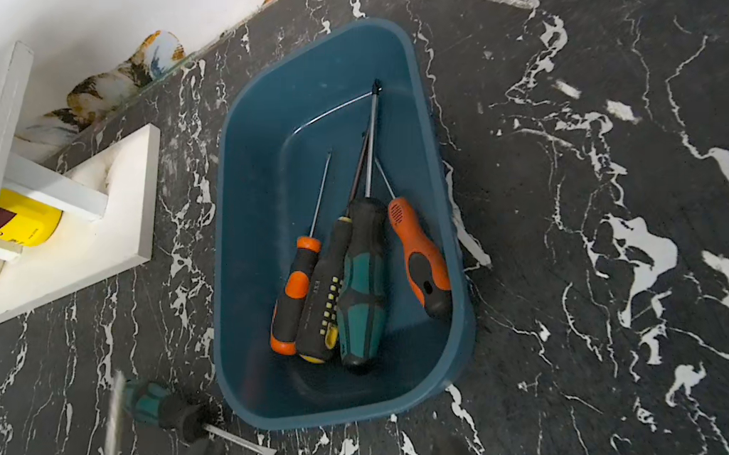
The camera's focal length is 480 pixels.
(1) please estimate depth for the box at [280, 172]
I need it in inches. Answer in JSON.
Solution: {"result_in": 16.2}
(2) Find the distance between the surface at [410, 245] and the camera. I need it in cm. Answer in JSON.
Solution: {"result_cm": 31.8}
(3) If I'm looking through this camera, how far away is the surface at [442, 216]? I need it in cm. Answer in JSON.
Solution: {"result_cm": 26.1}
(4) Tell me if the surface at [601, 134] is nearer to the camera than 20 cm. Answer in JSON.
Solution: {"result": false}
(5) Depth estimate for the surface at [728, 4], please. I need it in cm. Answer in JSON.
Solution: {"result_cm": 29.0}
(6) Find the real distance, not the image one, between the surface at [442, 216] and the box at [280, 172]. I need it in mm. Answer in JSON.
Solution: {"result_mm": 193}
